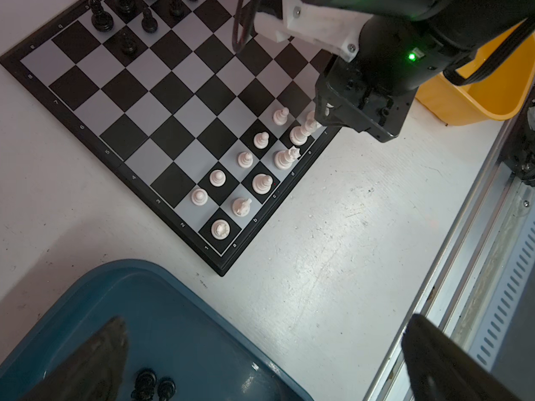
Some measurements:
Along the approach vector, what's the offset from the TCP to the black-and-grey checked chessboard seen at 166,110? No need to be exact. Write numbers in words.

twenty-three centimetres

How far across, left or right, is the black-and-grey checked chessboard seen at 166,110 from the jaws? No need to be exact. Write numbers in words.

left ten centimetres

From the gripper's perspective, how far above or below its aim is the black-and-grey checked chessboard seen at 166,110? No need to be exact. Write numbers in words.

up one centimetre

